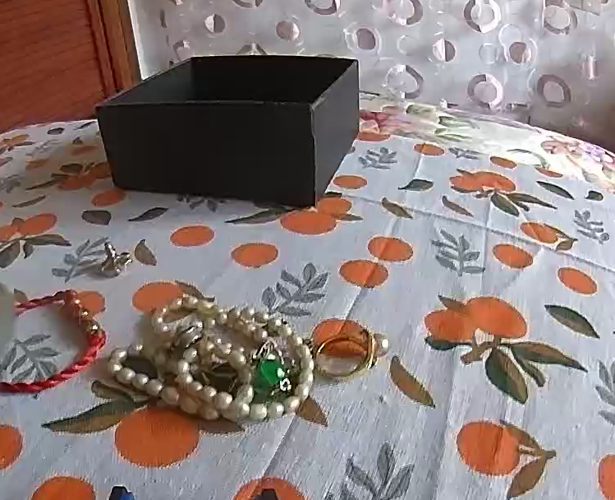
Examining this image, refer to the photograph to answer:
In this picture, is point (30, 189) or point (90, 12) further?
point (90, 12)

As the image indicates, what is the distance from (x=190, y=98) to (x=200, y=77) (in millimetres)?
19

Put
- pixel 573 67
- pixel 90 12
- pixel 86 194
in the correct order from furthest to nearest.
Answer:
1. pixel 573 67
2. pixel 90 12
3. pixel 86 194

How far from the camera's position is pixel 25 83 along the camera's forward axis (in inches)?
40.43

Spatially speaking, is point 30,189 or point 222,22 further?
point 222,22

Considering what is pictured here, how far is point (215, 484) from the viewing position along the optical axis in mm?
131

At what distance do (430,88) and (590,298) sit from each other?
1.98 metres

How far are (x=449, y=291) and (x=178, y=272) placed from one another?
0.387 ft

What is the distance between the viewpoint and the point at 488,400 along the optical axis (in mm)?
161

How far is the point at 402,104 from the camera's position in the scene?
1.32 m

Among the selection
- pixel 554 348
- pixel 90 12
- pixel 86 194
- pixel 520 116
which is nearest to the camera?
pixel 554 348

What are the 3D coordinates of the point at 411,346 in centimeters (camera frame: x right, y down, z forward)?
(3.9, 3.4, 18.2)

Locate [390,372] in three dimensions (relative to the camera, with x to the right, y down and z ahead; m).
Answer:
(0.029, 0.041, 0.170)

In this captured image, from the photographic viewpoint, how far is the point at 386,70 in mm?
2036

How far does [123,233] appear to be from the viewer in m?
0.25

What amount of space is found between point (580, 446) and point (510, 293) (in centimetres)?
7.9

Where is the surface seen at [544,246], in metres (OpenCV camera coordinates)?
(0.125, -0.009, 0.247)

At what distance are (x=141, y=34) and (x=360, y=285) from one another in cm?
239.2

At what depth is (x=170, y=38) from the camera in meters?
2.19

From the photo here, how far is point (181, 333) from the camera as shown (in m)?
0.17

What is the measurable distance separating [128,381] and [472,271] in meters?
0.15

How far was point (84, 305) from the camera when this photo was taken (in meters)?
0.20

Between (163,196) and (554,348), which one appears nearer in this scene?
(554,348)
